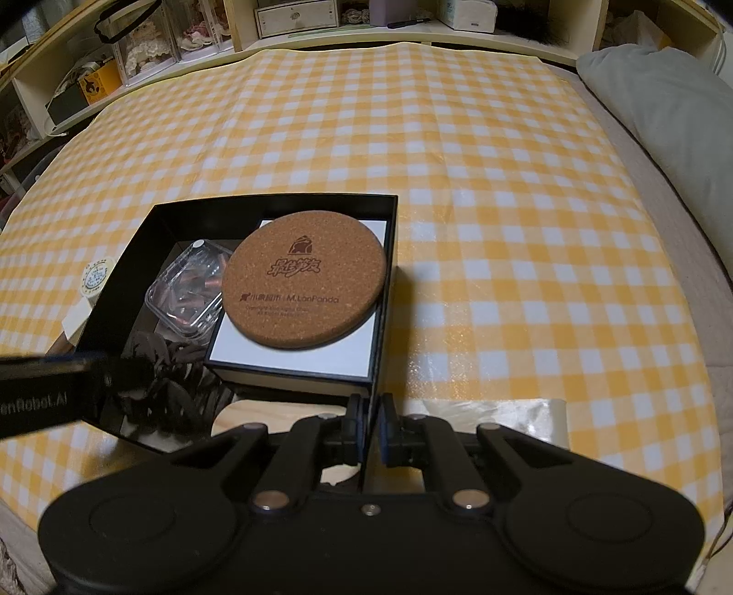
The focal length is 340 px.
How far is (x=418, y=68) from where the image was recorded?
41.2cm

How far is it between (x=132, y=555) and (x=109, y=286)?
0.728 ft

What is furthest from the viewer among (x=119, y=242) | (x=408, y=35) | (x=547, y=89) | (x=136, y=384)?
(x=408, y=35)

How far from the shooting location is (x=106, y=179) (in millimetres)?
347

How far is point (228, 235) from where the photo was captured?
0.250 metres

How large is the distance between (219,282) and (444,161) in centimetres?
24.0

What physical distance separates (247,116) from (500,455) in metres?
0.473

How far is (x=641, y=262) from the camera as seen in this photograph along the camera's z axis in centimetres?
24.9

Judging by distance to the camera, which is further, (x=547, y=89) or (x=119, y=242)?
(x=547, y=89)

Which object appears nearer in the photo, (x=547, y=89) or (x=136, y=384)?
(x=136, y=384)

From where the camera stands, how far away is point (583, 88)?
41.9cm

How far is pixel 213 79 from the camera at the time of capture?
44.9 centimetres

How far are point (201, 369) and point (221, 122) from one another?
1.182 feet

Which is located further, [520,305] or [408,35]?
[408,35]

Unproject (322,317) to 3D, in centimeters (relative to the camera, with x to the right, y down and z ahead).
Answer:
(-2.6, 0.0, 17.3)

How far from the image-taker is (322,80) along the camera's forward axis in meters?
0.413

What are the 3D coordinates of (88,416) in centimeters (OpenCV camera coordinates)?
(-19.0, 6.5, 16.0)

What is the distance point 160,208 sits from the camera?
0.225 metres

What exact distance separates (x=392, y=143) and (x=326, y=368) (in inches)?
10.67

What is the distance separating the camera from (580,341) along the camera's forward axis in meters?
0.217

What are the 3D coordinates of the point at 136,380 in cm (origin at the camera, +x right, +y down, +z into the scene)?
(-13.3, 3.5, 15.6)

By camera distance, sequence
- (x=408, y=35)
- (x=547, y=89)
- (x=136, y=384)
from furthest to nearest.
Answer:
(x=408, y=35), (x=547, y=89), (x=136, y=384)
